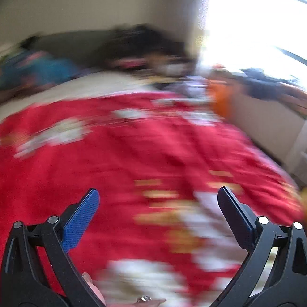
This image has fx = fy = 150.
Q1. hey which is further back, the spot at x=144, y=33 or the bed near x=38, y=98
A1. the spot at x=144, y=33

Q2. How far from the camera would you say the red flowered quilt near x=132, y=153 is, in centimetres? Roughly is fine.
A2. around 32 cm

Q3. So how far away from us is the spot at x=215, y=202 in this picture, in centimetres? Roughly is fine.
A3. around 23 cm

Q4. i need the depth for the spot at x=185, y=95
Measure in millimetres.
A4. around 1399 mm

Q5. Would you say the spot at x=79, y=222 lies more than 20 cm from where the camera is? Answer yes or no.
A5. no

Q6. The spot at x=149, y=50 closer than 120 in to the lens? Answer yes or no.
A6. yes

